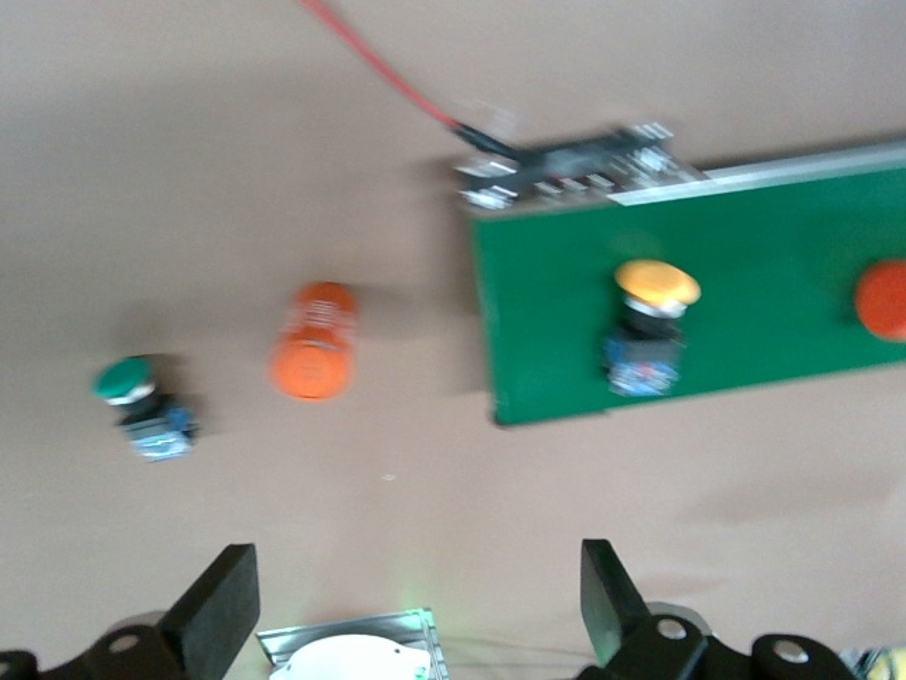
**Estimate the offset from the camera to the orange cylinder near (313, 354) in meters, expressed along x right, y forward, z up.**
(-0.085, 0.322, -0.005)

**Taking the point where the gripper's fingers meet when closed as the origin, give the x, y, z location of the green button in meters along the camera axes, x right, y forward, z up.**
(-0.220, 0.223, 0.044)

